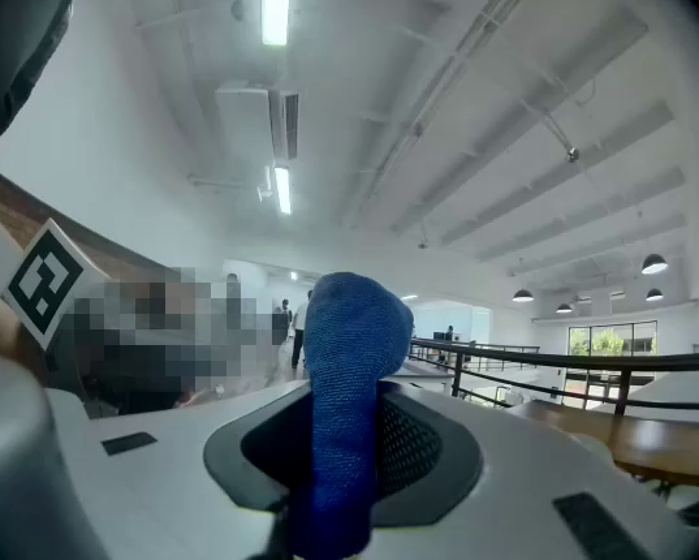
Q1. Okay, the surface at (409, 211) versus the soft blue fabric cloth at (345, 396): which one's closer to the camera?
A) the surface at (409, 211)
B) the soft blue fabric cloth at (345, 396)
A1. B

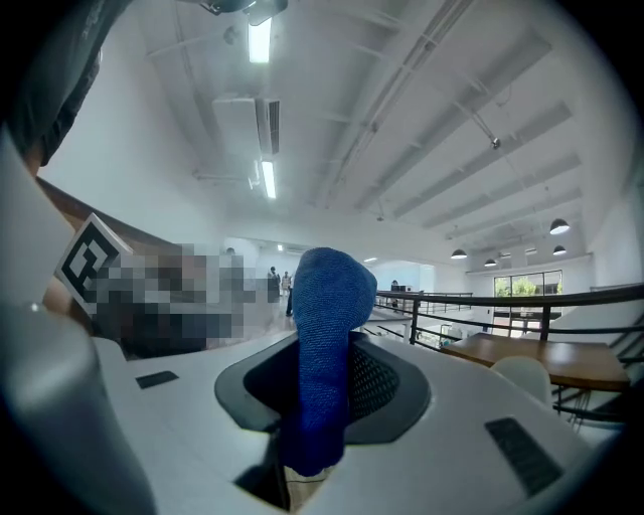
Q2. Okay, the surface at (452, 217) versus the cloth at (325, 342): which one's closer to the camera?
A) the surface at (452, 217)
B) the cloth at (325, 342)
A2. B

